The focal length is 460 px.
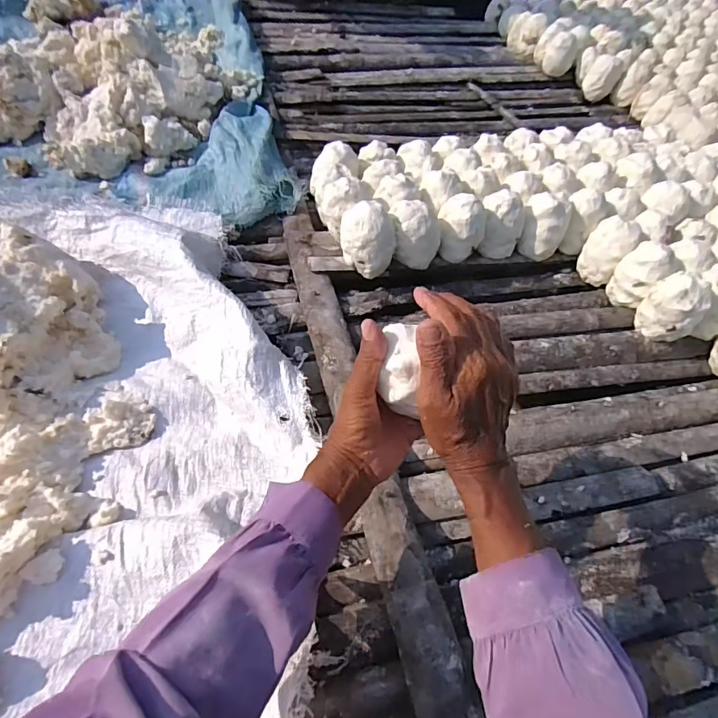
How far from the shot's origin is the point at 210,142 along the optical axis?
2.964 ft

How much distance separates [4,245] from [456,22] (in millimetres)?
1384

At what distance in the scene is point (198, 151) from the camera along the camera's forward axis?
3.045 feet

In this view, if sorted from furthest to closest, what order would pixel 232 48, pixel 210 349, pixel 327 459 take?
pixel 232 48
pixel 210 349
pixel 327 459

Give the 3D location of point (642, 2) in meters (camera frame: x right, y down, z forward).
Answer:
(0.859, -1.082, 1.397)

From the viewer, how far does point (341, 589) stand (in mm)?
492

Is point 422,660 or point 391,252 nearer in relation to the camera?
point 422,660

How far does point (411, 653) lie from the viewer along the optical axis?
1.373 feet

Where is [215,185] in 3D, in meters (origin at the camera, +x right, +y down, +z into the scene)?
(-0.267, -0.324, 0.859)

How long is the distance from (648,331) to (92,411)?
79.9 centimetres

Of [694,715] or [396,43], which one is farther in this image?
[396,43]

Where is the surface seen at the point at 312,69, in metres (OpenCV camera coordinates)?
(-0.116, -0.722, 1.152)

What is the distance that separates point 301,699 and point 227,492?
0.228 meters

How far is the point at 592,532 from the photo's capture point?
1.747 ft

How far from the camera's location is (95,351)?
0.653 m

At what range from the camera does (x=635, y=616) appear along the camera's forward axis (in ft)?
1.512

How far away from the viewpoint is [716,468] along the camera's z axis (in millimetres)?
611

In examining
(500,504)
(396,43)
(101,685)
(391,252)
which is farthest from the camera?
(396,43)

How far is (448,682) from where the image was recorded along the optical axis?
403 mm

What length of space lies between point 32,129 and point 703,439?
1291 millimetres

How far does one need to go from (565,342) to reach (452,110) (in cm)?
73.3

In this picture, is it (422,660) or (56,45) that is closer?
(422,660)

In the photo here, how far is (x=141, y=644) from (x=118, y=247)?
598 millimetres
